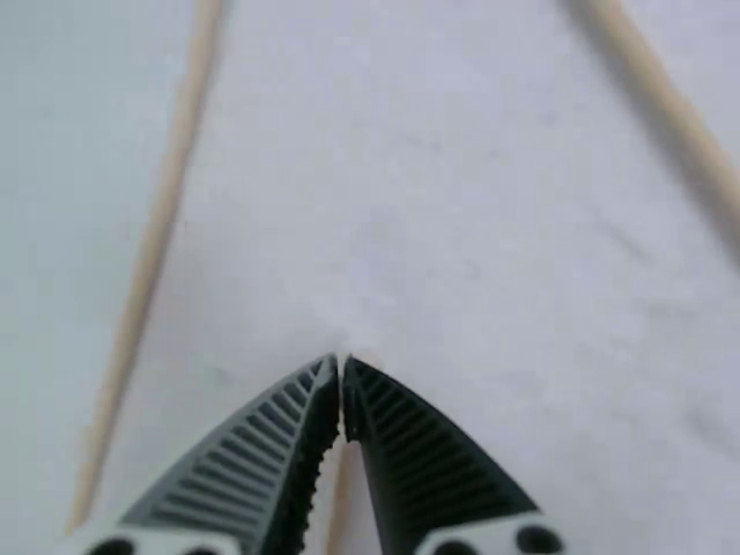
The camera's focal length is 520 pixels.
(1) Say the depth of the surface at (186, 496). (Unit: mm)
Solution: Estimated at 88 millimetres.
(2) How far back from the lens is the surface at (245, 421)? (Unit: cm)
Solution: It's about 10.5 centimetres away.
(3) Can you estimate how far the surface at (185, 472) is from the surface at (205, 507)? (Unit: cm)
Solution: Roughly 0.9 centimetres.
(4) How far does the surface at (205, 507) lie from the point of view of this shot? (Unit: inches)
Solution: Looks like 3.4 inches.
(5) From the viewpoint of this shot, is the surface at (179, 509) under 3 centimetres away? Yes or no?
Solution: no
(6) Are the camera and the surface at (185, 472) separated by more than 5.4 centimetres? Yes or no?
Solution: yes
